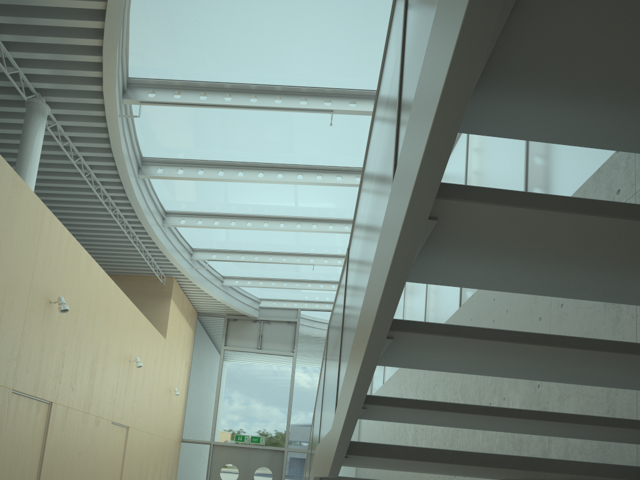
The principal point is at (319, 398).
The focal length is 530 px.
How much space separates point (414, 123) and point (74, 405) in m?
6.96

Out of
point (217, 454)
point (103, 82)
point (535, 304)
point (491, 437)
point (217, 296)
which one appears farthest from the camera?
point (217, 454)

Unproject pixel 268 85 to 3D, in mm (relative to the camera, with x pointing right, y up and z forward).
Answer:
(-614, 3726, 6321)

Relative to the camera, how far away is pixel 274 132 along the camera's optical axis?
7.23 metres

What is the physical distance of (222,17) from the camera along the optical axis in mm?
5358

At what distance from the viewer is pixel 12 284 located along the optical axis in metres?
5.33

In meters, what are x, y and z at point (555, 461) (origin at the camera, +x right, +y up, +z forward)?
(1.15, -0.31, 2.59)

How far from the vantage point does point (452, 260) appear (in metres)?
1.44

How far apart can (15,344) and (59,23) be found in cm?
304

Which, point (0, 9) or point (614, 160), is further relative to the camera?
point (0, 9)

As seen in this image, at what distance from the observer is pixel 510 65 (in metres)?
0.97

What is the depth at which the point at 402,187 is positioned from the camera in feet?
3.85

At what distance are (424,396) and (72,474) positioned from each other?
4.93m

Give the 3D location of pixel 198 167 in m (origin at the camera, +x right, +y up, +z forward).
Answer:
(-1.84, 3.50, 8.05)

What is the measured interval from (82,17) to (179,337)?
325 inches

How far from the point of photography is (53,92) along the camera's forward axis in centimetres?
585

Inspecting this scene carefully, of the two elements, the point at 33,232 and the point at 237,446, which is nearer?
the point at 33,232

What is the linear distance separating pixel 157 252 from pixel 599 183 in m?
8.73

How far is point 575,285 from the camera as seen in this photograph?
1538 millimetres

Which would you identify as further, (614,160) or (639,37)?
(614,160)

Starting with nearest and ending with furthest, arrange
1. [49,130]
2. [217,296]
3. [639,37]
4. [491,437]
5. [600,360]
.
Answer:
[639,37], [600,360], [491,437], [49,130], [217,296]

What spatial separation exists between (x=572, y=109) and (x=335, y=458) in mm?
1662

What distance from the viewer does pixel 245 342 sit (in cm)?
1470
